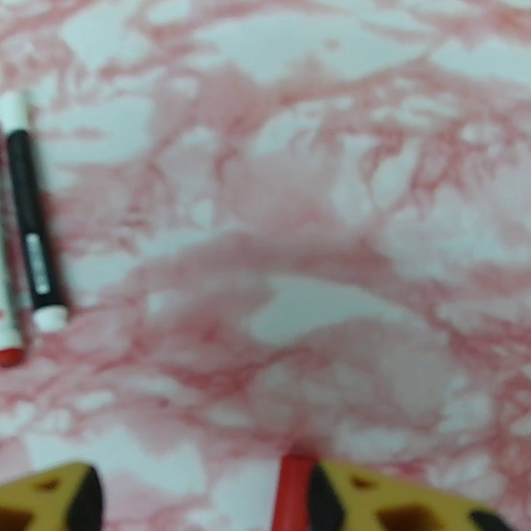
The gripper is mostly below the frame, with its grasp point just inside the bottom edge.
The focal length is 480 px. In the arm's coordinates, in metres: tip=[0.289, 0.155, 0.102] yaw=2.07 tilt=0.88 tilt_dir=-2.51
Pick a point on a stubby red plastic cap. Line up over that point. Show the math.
Stubby red plastic cap: at (293, 501)
Spot straight below the gripper: (251, 466)
Error right in the image ≈ 0.017 m
Error up in the image ≈ -0.015 m
Image right, in the arm's axes = (cos(yaw), sin(yaw)) = (cos(2.07), sin(2.07)) = (-0.479, 0.878)
Image up, in the arm's axes = (-sin(yaw), cos(yaw)) = (-0.878, -0.479)
Move = error right * image right + error up * image up = 0.017 * (-0.479, 0.878) + (-0.015) * (-0.878, -0.479) = (0.005, 0.022) m
Goal = tip + move = (0.289, 0.155) + (0.005, 0.022) = (0.294, 0.177) m
Length of the move = sqrt(0.005^2 + 0.022^2) = 0.023 m
Lined up to begin with (within 0.02 m)? 0.023 >= 0.02, so no
